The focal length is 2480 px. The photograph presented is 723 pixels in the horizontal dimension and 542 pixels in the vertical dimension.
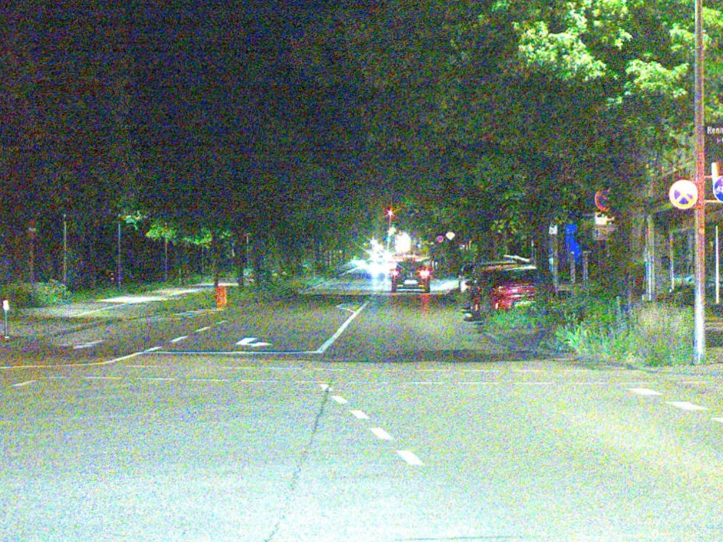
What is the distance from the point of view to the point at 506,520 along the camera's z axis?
1465 cm

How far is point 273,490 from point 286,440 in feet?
16.7

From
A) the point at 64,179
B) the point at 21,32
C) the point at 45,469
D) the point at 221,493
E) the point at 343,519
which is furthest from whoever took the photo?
the point at 64,179

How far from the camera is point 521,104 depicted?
40349 millimetres

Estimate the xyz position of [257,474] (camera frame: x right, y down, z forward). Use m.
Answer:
(-0.75, 1.45, 17.76)

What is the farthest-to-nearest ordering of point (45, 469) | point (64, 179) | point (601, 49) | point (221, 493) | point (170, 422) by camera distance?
point (64, 179) > point (601, 49) > point (170, 422) > point (45, 469) > point (221, 493)

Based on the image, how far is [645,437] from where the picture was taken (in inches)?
886

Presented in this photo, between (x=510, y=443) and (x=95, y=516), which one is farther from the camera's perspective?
(x=510, y=443)

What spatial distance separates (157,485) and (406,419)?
8.18m

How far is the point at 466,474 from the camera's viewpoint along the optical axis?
18015 mm

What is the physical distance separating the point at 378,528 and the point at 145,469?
14.7 ft

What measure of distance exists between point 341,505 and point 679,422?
9289mm

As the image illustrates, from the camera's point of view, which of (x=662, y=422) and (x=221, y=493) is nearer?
(x=221, y=493)

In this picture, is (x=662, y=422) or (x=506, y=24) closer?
(x=662, y=422)

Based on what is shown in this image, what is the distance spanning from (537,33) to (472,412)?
47.1ft

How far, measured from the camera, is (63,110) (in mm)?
67328

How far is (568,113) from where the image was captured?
42.4 meters

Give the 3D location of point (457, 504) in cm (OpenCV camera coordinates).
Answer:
(61, 147, 1577)

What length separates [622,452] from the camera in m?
20.4

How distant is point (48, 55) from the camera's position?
61.8 m

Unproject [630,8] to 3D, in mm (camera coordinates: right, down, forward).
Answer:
(4185, -4063, 38677)

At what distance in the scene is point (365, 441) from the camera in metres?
21.7

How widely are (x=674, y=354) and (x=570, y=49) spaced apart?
17.2ft
